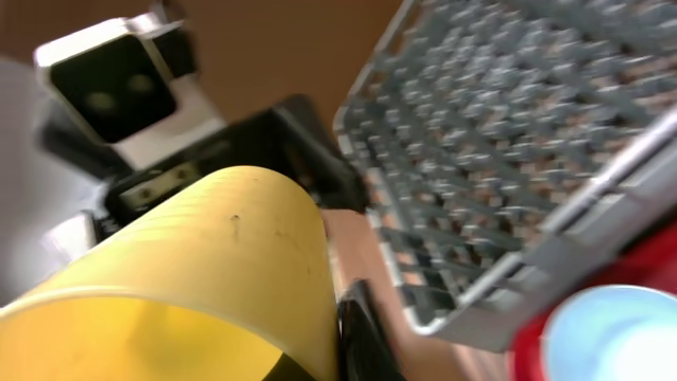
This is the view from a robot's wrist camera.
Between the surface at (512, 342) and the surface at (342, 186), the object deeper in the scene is the surface at (512, 342).
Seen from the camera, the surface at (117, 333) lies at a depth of 0.096 m.
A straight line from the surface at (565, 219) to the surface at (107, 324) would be 0.285 m long.
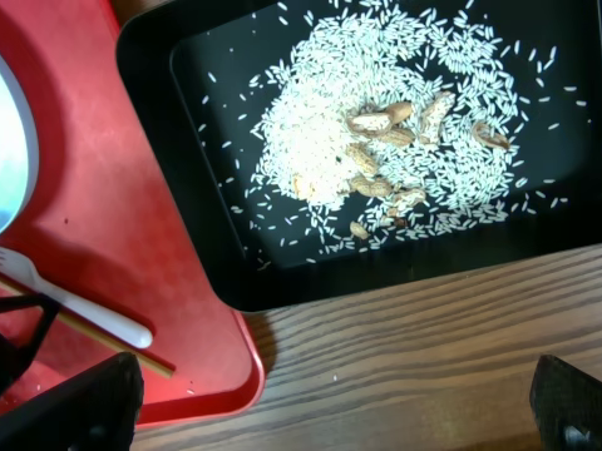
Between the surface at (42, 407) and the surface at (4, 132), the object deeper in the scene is the surface at (4, 132).
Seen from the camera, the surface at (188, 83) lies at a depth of 0.267 m.
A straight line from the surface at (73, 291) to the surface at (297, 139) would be 0.232 m long.
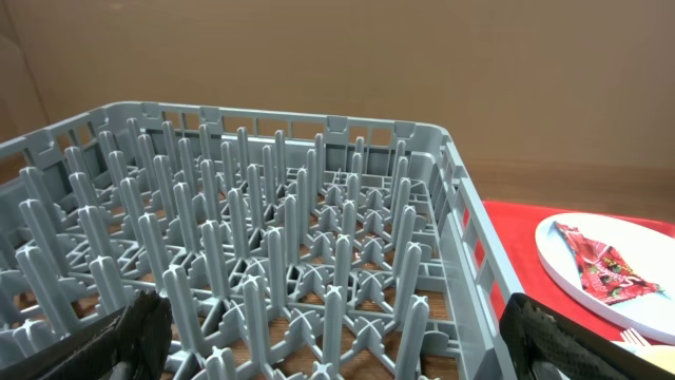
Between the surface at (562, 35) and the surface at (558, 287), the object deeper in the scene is the surface at (562, 35).
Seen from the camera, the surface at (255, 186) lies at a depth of 0.360 m.
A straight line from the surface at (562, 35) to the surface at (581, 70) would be 0.068 m long.
